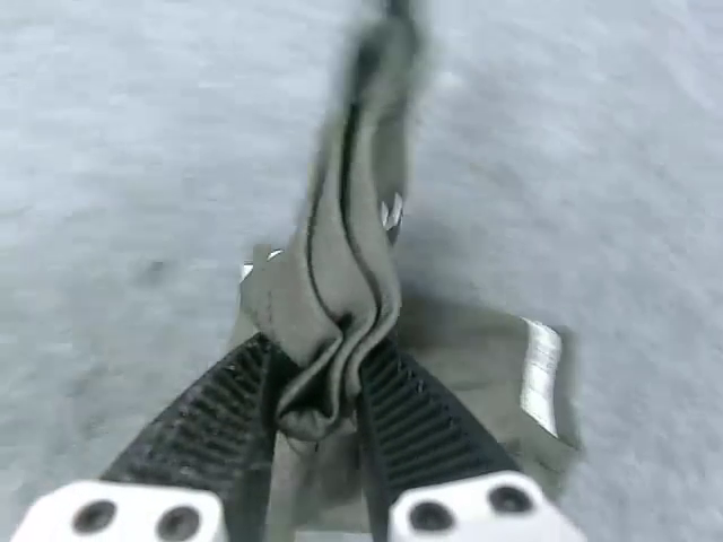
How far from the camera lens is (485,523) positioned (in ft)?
0.238

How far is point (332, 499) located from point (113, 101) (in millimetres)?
210

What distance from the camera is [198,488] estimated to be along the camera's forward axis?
7.9cm

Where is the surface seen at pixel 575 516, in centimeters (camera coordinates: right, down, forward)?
(10.9, 12.4, 25.4)

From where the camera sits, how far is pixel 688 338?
264mm

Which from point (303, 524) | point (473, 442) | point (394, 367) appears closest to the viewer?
point (473, 442)

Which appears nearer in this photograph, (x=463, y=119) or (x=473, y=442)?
(x=473, y=442)

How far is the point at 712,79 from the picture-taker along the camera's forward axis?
27.4cm

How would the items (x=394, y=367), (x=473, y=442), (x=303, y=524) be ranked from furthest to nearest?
(x=303, y=524), (x=394, y=367), (x=473, y=442)

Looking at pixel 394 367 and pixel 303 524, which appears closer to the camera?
pixel 394 367

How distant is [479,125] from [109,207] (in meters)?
0.186

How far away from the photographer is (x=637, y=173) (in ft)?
0.880

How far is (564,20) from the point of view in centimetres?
26.9

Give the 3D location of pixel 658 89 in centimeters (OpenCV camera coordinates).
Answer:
(16.0, -9.2, 27.2)

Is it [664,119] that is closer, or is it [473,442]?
[473,442]

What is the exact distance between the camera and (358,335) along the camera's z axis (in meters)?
0.120

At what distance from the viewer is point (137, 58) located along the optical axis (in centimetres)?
24.9

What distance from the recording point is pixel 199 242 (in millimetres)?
246

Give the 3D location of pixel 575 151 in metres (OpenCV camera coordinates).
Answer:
(0.114, -0.058, 0.266)

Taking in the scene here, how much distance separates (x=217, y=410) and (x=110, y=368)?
165 millimetres

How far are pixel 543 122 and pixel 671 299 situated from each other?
112mm

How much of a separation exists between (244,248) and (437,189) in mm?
100

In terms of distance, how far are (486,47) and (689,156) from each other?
0.122 meters
